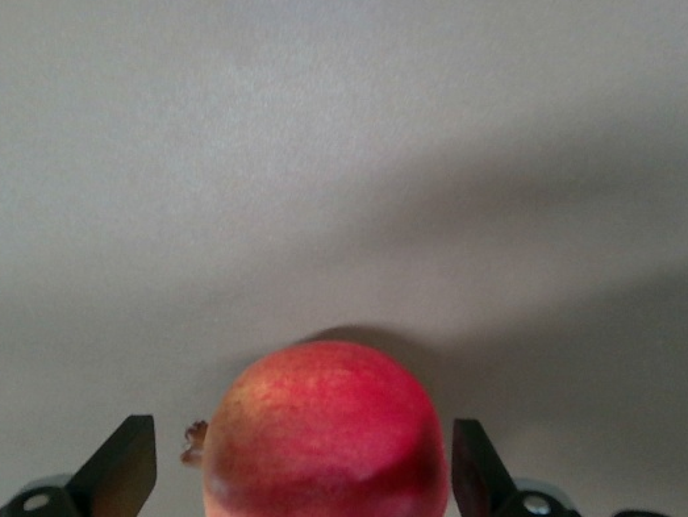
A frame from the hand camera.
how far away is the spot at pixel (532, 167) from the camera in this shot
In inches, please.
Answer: It's 6.8 in away.
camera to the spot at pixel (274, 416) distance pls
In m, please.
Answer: Approximately 0.143 m.
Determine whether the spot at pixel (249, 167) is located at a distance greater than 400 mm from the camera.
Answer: No
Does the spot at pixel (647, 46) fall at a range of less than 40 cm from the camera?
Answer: Yes
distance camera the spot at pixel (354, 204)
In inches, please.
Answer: It's about 7.3 in away.
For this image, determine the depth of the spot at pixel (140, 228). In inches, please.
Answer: The camera is 8.1 in from the spot at pixel (140, 228).
